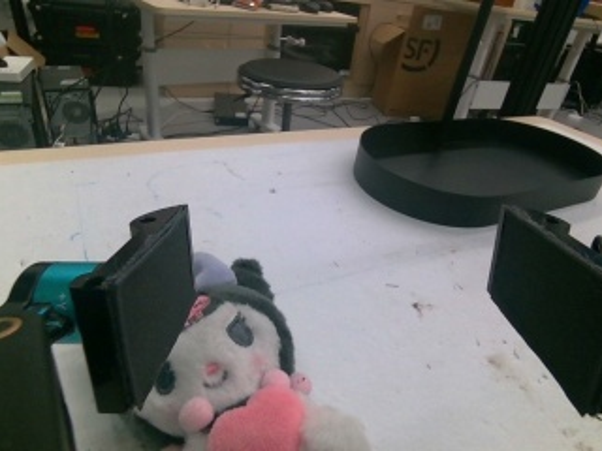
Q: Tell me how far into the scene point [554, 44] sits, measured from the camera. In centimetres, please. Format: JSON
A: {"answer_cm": 124.5}
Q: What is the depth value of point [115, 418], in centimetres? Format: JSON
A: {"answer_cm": 16.1}
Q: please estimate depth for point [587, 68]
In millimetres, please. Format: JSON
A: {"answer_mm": 3519}
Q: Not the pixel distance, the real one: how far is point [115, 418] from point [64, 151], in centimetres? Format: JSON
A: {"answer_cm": 27.4}
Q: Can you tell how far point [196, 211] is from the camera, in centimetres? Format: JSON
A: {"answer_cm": 30.0}
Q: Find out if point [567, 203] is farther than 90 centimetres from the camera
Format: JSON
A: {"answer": false}
